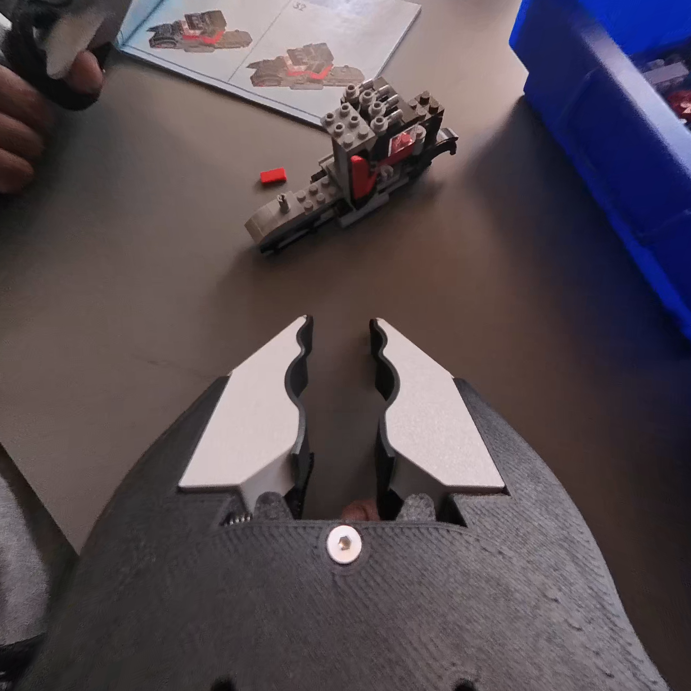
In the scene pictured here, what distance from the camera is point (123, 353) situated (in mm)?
167

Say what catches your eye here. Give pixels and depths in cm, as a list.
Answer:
- small red tile [272,175]: 18.4 cm
- open instruction booklet [336,41]: 21.0 cm
- bench [131,299]: 17.5 cm
- half-built lego truck [355,175]: 13.7 cm

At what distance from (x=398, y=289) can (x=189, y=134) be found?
18.5 centimetres

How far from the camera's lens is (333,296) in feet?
0.54

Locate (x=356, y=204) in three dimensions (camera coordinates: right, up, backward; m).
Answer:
(0.006, 0.075, -0.154)

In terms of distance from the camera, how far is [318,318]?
0.535 ft

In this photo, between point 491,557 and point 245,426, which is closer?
point 491,557

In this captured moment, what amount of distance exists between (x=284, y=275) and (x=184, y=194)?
9.2 cm

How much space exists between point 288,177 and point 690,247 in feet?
0.66

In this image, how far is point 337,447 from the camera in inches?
5.75

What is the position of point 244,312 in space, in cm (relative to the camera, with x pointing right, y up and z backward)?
(-5.8, 1.9, -16.8)

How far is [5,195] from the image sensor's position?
7.93 inches

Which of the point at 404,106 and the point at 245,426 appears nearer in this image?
the point at 245,426

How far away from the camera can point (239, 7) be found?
0.23 meters

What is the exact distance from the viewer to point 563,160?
0.17 metres

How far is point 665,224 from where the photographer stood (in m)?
0.12

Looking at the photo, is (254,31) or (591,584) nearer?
(591,584)
